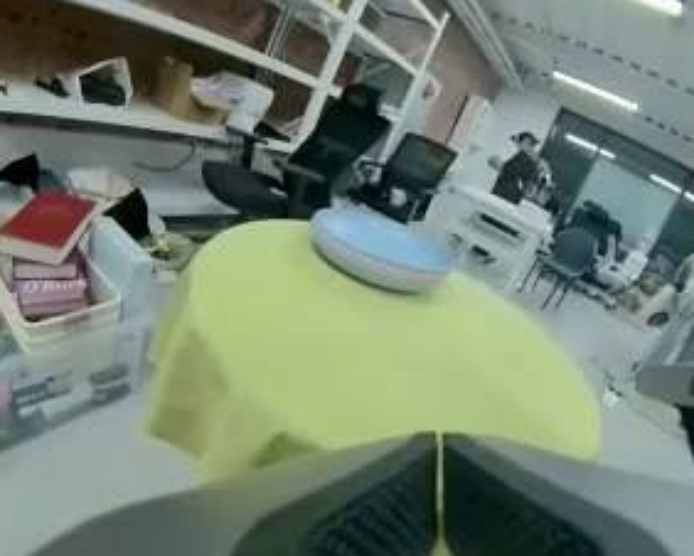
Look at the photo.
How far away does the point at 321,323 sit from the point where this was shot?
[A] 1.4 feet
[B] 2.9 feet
A
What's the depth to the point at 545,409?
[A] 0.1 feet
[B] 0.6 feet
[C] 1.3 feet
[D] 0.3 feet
C
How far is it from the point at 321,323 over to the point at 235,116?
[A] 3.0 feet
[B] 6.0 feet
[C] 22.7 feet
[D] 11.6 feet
B
